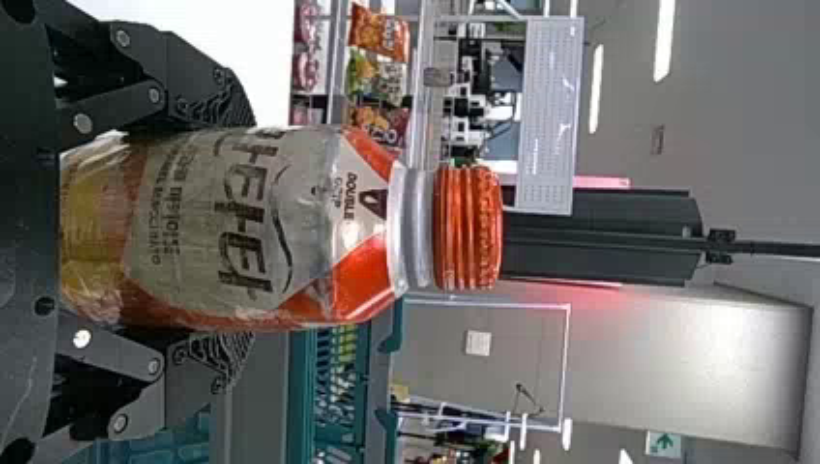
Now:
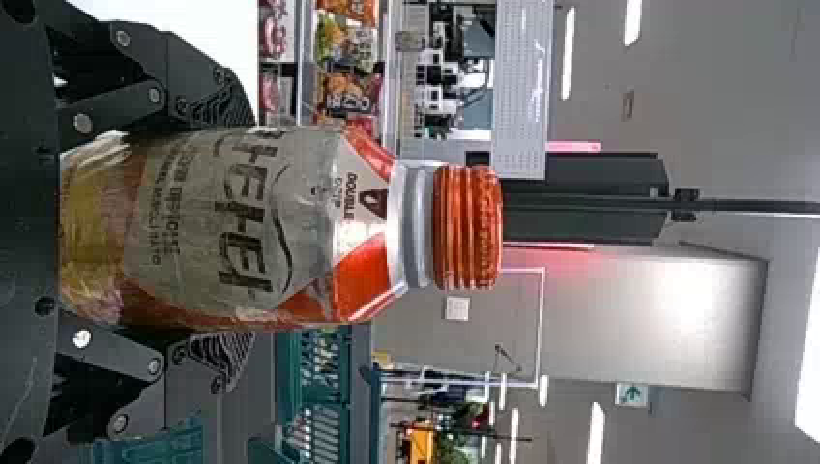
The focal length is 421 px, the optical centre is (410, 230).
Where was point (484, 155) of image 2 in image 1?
[509, 188]
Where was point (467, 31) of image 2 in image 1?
[494, 66]
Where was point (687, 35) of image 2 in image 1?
[719, 73]
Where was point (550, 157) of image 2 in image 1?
[578, 192]
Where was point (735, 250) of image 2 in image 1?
[776, 294]
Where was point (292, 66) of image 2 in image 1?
[323, 99]
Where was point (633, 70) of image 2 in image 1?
[663, 106]
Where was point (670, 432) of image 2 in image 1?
out of view
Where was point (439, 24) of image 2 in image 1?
[468, 58]
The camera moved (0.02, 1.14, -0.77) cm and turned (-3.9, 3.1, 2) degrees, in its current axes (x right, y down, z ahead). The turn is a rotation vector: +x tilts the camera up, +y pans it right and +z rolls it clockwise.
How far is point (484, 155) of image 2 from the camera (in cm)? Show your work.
Same point in image 1: (509, 188)
Lens distortion: small
Corrected for the turn = (509, 188) rotated by (3.9, -3.1, -2) degrees = (484, 156)
Shift in y = 156 - 155 = 1 px, too small to triangulate
Estimated depth ~ 162.0 cm
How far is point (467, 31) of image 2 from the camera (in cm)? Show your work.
Same point in image 1: (494, 66)
Lens distortion: small
Corrected for the turn = (494, 66) rotated by (3.9, -3.1, -2) degrees = (466, 31)
Shift in x = 466 - 467 = -1 px, too small to triangulate
Estimated depth ~ 875.0 cm
